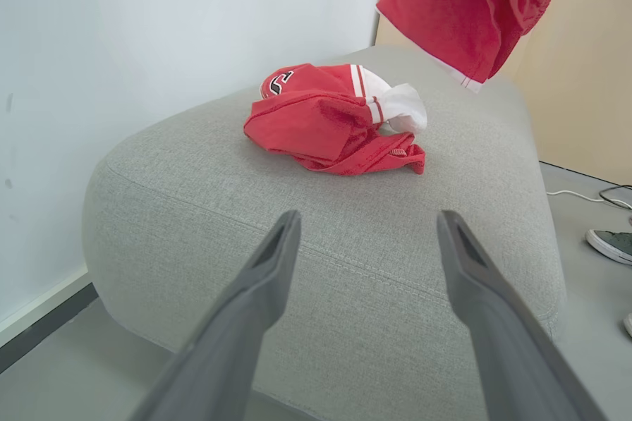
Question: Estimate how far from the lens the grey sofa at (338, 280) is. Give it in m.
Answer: 0.307

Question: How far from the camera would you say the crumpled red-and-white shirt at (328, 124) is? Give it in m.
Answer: 0.339

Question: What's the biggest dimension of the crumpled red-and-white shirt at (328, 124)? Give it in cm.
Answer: 19.7

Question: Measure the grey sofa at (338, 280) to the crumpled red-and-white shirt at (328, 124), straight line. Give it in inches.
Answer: 6.0

